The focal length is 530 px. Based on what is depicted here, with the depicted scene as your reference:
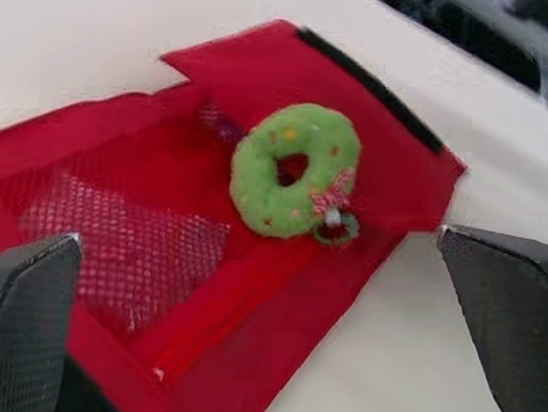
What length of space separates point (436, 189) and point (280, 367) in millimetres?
152

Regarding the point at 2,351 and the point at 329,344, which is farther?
the point at 329,344

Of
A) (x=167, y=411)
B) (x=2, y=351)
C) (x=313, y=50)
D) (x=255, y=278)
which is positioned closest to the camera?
(x=2, y=351)

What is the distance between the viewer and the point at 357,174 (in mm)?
303

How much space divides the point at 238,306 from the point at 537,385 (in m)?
0.167

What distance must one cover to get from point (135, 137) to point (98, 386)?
0.146 meters

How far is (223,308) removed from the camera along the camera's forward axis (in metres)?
0.230

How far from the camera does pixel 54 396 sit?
0.270ft

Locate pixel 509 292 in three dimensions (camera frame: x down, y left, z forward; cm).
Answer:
(1.3, -3.6, 8.6)

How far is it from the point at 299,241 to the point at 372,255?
0.052m

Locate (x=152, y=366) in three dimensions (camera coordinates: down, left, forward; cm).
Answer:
(6.0, 4.6, 19.6)

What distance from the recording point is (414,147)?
1.099 feet

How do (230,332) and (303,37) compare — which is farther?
(303,37)

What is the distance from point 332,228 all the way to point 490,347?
19.4cm

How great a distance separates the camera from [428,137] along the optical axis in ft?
1.140

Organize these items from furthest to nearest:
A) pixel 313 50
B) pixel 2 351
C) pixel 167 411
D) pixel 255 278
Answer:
1. pixel 313 50
2. pixel 255 278
3. pixel 167 411
4. pixel 2 351

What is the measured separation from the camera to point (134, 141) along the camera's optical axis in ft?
0.927

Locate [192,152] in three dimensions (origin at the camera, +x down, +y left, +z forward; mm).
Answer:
(-30, 46, 297)

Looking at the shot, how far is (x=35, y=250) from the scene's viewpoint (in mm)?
82

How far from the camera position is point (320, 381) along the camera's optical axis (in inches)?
9.37

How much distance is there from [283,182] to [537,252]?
0.207 m

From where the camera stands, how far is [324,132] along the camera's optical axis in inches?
10.67

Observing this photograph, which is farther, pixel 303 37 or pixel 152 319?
pixel 303 37
